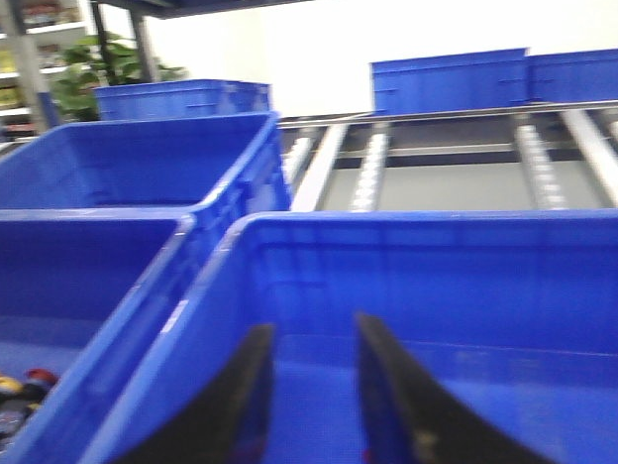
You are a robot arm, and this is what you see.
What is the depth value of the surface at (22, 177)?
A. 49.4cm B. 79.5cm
B.
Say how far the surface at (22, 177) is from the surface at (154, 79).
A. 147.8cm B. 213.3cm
A.
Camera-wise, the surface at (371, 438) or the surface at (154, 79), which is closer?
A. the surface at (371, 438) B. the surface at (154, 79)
A.
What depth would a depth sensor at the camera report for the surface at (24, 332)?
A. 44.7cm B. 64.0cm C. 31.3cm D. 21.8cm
B.
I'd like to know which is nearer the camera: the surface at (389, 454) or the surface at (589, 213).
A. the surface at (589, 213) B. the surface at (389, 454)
B.
